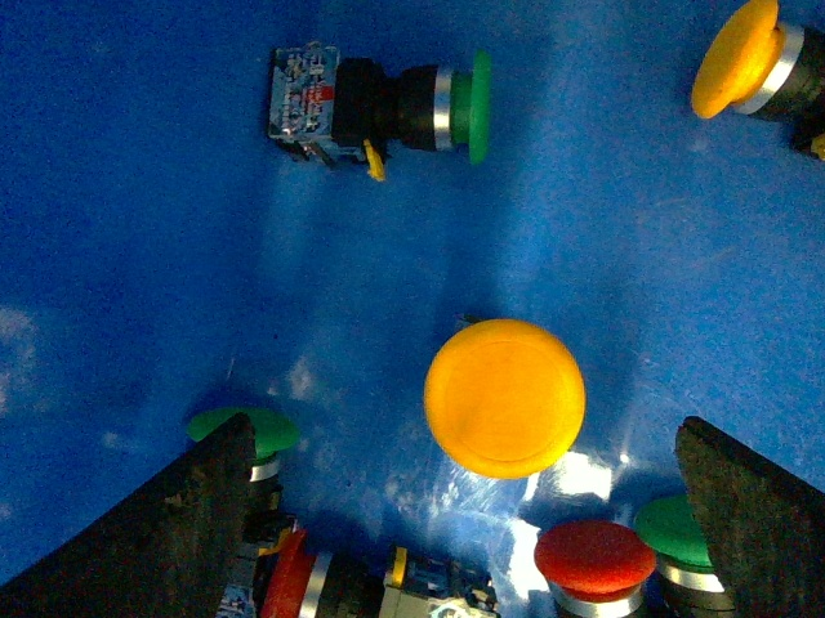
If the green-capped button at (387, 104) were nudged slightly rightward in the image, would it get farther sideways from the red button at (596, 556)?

No.

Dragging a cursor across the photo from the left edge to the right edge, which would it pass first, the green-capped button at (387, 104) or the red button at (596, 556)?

The green-capped button.

